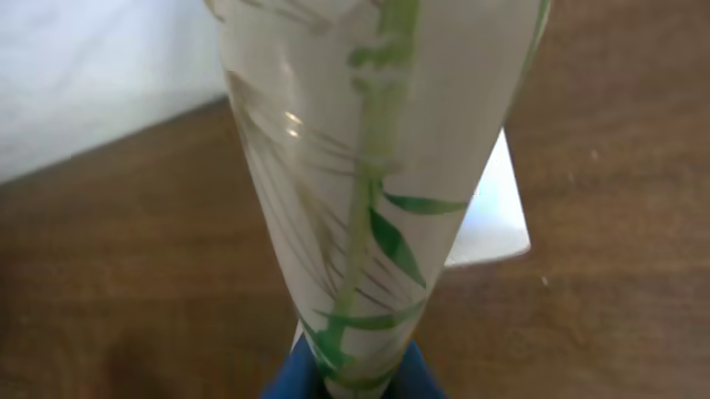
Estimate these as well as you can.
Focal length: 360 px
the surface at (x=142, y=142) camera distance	13 in.
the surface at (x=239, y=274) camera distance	10 in.
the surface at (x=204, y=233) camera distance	10 in.
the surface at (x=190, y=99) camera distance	12 in.
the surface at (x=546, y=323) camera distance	6 in.
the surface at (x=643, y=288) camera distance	6 in.
